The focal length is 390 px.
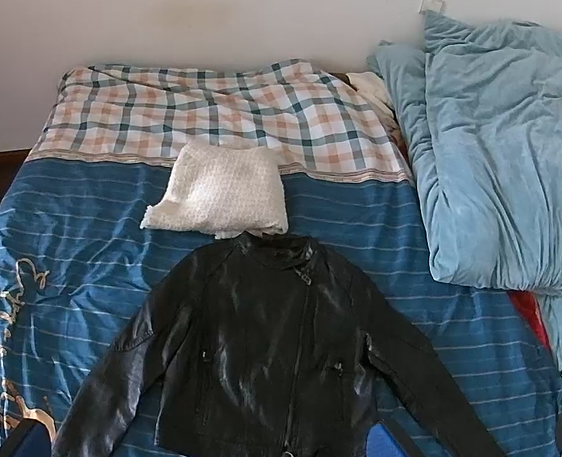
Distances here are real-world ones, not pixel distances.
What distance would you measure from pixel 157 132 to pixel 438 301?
2.883ft

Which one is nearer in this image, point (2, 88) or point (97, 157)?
point (97, 157)

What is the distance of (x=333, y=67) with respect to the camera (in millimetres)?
1335

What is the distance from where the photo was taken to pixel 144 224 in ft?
2.645

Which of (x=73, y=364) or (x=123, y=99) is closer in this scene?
(x=73, y=364)

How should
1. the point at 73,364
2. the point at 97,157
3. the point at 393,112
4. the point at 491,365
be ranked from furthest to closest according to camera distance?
the point at 393,112 → the point at 97,157 → the point at 491,365 → the point at 73,364

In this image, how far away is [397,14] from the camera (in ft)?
3.773

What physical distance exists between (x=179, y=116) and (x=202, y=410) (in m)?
0.868

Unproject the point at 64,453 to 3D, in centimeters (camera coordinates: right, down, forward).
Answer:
(-36.7, 38.0, 49.9)

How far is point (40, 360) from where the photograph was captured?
1.996ft

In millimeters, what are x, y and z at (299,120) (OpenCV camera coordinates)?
(65, -328, 1136)

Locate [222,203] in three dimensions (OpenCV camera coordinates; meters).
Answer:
(-0.128, -0.056, 0.847)

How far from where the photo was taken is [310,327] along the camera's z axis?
74.8 centimetres

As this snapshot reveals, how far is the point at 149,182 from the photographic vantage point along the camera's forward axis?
0.941m

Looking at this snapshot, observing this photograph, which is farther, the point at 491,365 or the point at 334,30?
the point at 334,30

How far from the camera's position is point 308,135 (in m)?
1.103

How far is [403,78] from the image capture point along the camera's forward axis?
1.150m

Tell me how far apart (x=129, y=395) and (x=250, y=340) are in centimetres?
24.9

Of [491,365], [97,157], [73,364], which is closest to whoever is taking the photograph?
[73,364]

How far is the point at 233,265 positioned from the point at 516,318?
2.360 ft

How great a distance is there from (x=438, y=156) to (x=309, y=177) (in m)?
0.371

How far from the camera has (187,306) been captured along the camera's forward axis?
720 mm

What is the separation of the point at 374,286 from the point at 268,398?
34.3 cm
